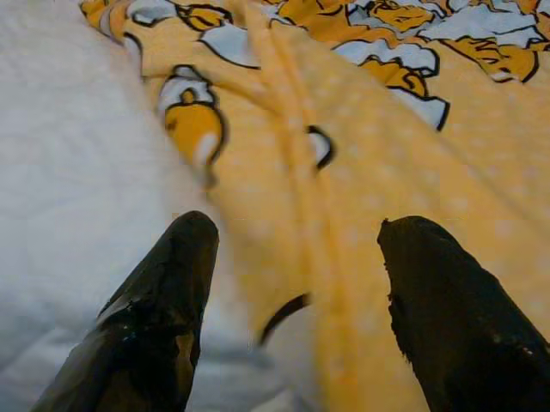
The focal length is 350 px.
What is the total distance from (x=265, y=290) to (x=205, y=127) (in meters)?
0.128

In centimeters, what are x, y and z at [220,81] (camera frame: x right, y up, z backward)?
(-4.6, 10.5, -30.6)

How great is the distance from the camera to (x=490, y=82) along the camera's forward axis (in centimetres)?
37.6

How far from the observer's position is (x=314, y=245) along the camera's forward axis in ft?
0.634

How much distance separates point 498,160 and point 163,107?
11.62 inches

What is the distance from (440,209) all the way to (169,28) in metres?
0.335

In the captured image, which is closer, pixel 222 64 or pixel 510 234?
pixel 510 234

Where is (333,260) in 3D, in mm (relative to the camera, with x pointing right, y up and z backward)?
(33, -32, -187)

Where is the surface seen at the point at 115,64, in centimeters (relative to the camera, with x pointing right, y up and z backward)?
(-20.3, 17.5, -45.0)

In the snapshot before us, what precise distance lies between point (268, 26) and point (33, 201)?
0.277 metres

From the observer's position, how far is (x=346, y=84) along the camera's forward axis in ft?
0.940

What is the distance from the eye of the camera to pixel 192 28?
37.7cm

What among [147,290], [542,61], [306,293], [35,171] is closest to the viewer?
[147,290]

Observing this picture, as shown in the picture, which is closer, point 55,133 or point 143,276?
point 143,276

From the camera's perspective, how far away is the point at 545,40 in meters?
0.470

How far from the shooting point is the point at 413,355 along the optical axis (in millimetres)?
82

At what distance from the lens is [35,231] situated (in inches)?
10.66

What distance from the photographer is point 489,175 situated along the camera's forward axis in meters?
0.280

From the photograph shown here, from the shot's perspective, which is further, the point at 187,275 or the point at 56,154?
the point at 56,154

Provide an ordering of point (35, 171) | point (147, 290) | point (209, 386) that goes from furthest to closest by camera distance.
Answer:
point (35, 171) > point (209, 386) > point (147, 290)

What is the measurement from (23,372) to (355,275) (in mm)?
253

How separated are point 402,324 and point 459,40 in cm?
48.5

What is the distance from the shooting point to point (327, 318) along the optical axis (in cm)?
17.6
